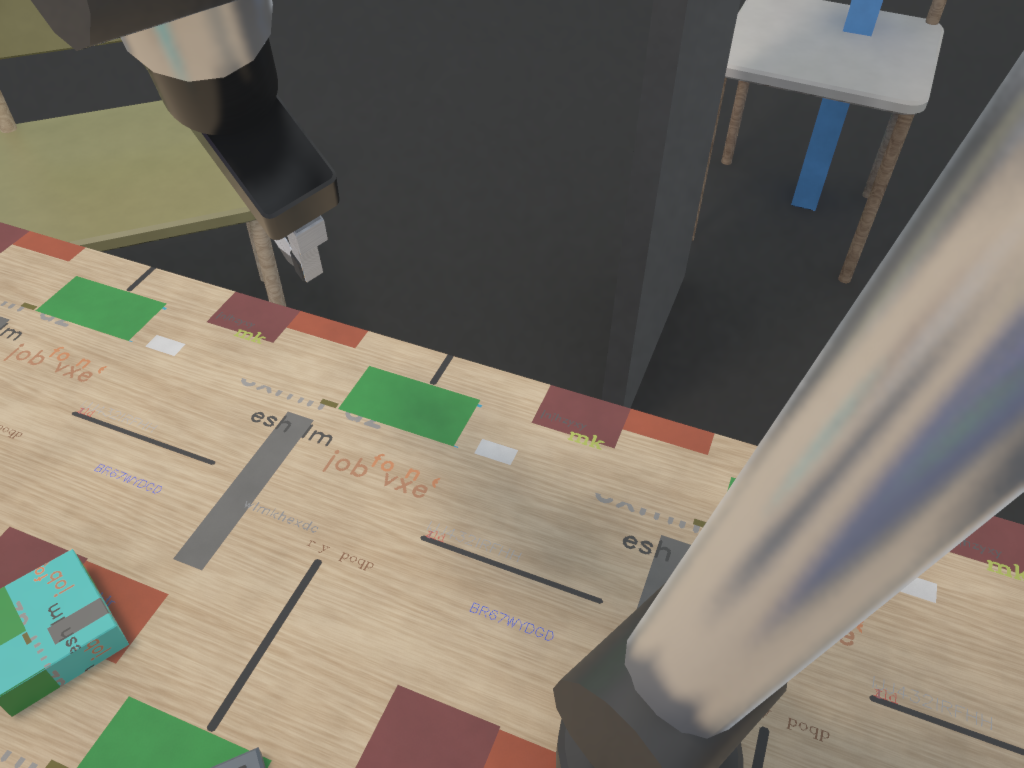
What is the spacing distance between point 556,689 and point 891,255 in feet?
1.06

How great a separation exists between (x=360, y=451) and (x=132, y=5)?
0.48 m

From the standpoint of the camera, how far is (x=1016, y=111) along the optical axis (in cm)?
17.0

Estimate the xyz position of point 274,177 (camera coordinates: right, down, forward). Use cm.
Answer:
(-11.7, -10.2, 42.2)

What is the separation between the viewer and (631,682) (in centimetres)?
42.7

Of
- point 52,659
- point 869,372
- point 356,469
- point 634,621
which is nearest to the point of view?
point 869,372

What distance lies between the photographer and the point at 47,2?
0.31 meters

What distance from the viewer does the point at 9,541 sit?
66.2cm

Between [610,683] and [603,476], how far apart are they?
29.3 centimetres

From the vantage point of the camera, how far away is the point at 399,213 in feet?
7.16

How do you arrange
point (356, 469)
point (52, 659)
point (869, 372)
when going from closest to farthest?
point (869, 372), point (52, 659), point (356, 469)

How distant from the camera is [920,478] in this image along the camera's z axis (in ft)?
0.74

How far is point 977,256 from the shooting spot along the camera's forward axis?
18.2 cm

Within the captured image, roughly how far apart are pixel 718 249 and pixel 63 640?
5.881ft

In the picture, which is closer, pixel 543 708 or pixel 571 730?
pixel 571 730

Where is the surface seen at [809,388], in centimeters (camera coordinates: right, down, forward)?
(8.8, 0.1, 25.5)

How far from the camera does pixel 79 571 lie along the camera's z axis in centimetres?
61.2

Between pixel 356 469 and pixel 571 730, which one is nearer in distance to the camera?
pixel 571 730

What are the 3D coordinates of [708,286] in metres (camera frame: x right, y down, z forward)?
(0.458, -0.227, 2.000)

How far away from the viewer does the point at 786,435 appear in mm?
265

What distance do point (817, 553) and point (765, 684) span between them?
11.3 centimetres

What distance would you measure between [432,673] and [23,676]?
26.6 cm
